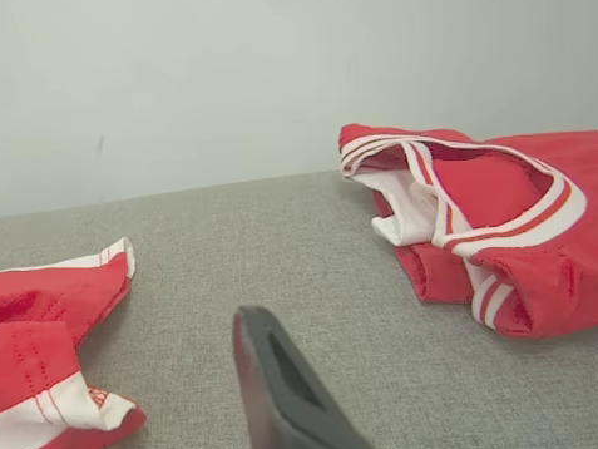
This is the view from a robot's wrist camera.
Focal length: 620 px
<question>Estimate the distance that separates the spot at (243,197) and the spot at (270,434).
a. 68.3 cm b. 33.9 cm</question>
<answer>b</answer>
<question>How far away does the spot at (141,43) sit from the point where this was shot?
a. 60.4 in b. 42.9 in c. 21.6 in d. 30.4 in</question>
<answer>c</answer>
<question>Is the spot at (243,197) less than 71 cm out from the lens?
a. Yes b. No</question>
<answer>a</answer>
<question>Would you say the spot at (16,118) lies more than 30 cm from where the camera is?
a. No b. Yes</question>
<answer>b</answer>
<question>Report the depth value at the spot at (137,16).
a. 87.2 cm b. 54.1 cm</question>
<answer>b</answer>
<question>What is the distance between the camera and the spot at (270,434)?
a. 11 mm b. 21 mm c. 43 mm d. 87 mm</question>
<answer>d</answer>
